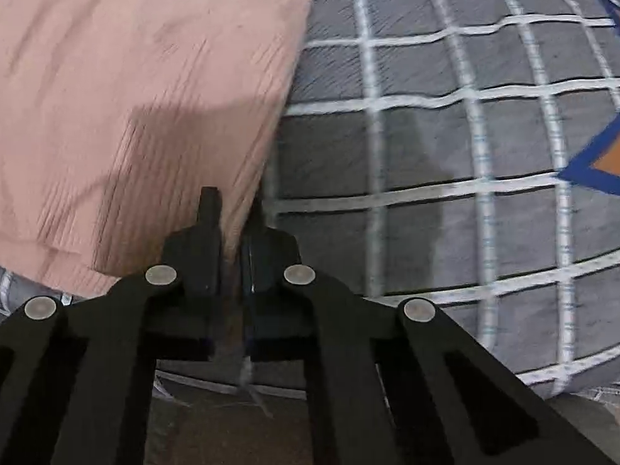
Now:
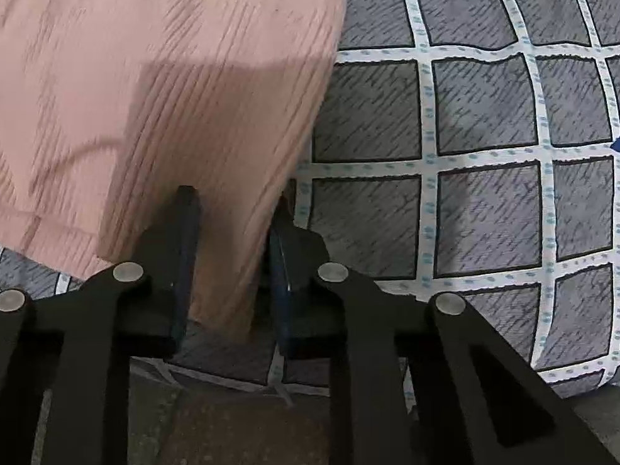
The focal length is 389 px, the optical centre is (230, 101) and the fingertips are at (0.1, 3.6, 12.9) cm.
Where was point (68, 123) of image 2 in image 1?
[67, 162]
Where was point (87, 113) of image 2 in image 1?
[85, 153]
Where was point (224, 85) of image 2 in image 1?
[201, 127]
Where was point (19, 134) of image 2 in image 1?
[24, 172]
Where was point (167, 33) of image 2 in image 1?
[156, 85]
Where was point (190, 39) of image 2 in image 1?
[175, 90]
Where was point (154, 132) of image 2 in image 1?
[142, 168]
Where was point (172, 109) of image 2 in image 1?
[158, 149]
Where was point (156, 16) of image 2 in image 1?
[144, 73]
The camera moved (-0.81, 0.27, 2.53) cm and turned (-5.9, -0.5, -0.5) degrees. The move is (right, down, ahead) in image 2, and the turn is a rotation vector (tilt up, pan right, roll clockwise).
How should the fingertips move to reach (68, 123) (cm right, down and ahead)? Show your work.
Same point in image 1: (67, 162)
Lens distortion: too large to triangulate
Depth by eye: about 14.9 cm
Right of the camera: about -6.6 cm
Down from the camera: about 0.9 cm
Offset = (right, down, depth) - fingertips = (-6.6, 0.9, 14.9) - (0.1, 3.6, 12.9) = (-6.7, -2.7, 2.0) cm
Between the fingers? no
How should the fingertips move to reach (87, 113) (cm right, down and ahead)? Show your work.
Same point in image 1: (85, 153)
Lens distortion: small
Corrected for the turn = (85, 153) rotated by (5.9, 0.5, 0.5) degrees = (90, 111)
Shift in x = 90 - 87 = 3 px, too small to triangulate
Depth by eye: about 14.8 cm
Right of the camera: about -5.7 cm
Down from the camera: about 0.5 cm
Offset = (right, down, depth) - fingertips = (-5.7, 0.5, 14.8) - (0.1, 3.6, 12.9) = (-5.8, -3.1, 1.9) cm
Between the fingers? no
